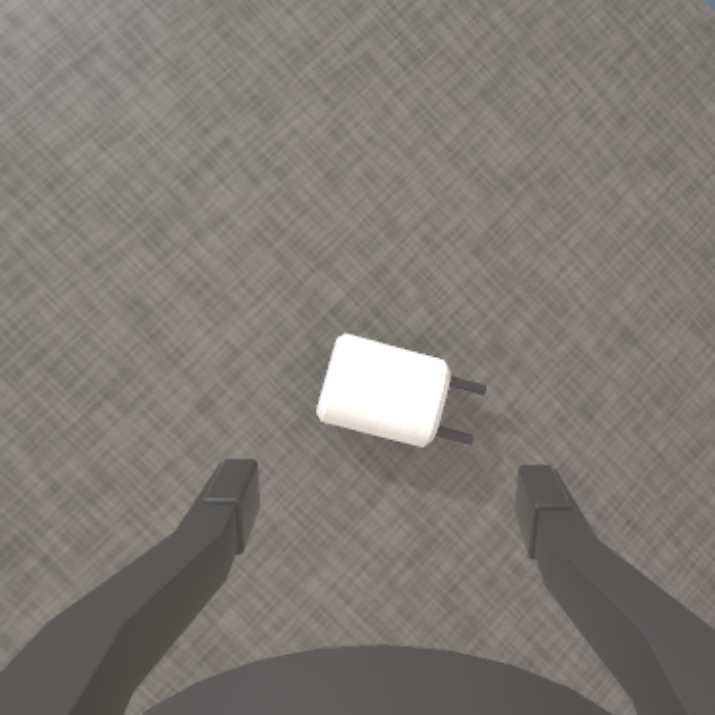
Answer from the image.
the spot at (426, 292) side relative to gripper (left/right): right
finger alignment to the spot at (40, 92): left: 13 centimeters, then up: 11 centimeters
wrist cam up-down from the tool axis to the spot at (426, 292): up: 3 centimeters
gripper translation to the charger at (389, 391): right: 0 centimeters, then up: 1 centimeter, then forward: 4 centimeters
